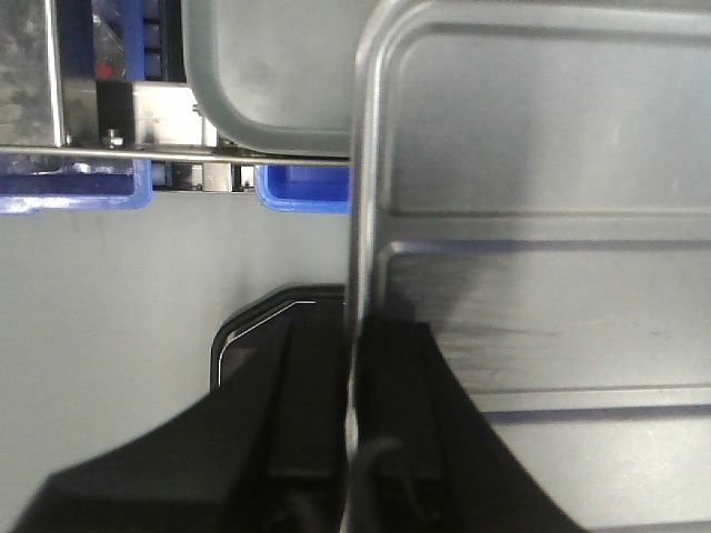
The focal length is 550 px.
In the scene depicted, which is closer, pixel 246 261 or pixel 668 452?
pixel 668 452

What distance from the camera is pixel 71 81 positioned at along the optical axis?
0.241 metres

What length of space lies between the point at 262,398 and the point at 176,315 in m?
1.003

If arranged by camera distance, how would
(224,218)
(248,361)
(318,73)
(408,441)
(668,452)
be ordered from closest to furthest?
1. (408,441)
2. (248,361)
3. (668,452)
4. (318,73)
5. (224,218)

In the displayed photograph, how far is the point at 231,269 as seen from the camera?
3.379ft

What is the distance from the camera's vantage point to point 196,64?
227 millimetres

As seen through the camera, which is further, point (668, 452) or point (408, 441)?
point (668, 452)

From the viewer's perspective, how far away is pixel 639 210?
0.459 ft

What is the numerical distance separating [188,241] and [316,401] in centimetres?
96.6

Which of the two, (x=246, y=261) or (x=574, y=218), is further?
(x=246, y=261)

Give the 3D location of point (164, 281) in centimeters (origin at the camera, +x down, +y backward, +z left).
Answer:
(7.2, -102.0, 32.9)

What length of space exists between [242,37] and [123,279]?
2.850 ft

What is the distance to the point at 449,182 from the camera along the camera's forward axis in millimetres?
131

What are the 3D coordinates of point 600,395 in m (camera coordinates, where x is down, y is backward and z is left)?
(0.042, -0.152, -0.070)

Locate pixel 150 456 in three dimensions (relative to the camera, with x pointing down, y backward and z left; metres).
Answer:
(0.025, -0.066, 0.023)

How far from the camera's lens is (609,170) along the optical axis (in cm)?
13.6

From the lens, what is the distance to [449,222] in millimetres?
134

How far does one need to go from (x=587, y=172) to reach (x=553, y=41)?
0.032 m

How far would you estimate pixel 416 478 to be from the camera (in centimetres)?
6.9

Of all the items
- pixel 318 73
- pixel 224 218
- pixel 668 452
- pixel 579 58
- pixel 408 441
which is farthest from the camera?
pixel 224 218

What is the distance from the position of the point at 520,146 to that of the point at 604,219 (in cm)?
3.0

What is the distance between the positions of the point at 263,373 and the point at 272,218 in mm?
930

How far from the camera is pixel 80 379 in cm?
104.1
